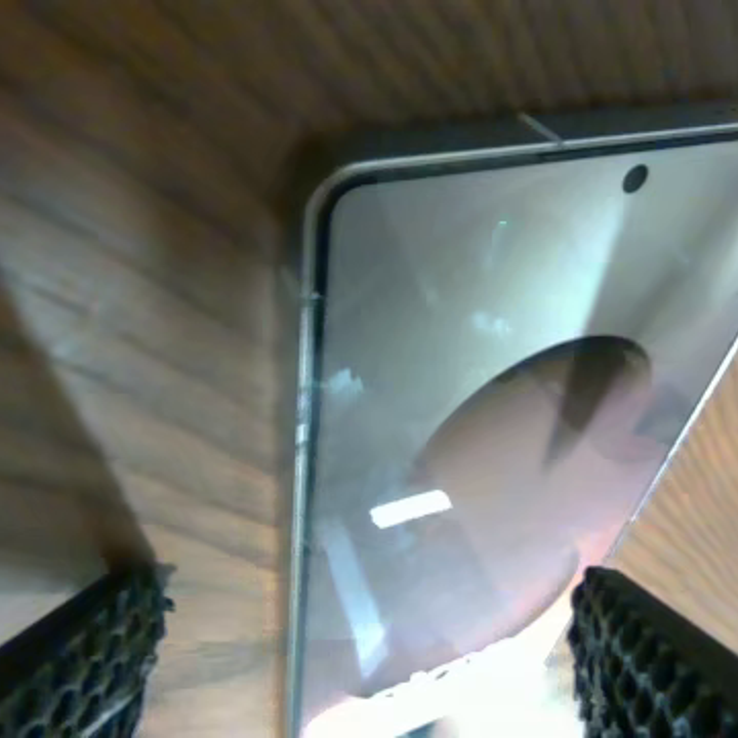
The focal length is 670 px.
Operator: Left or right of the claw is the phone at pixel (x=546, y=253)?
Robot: Right
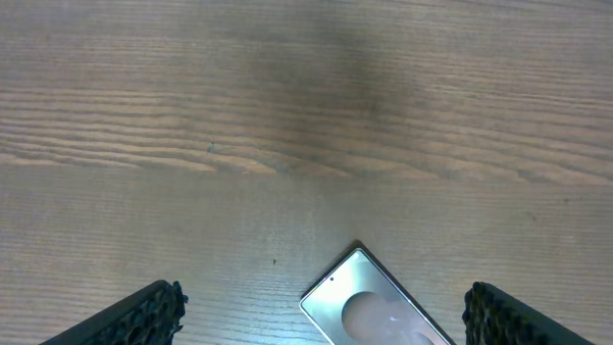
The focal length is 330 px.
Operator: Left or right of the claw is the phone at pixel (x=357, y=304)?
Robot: Right
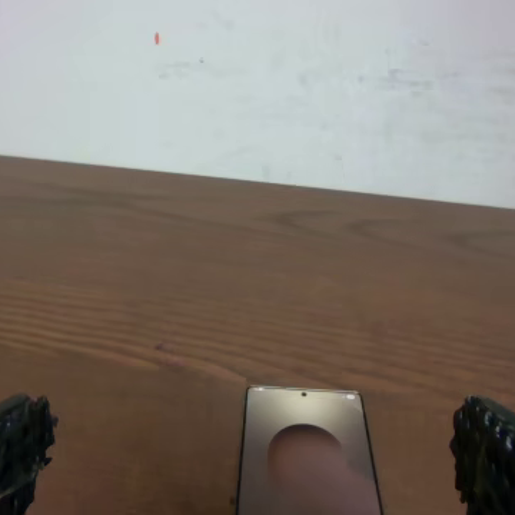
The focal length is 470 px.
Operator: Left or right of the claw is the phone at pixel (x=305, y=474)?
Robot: Right
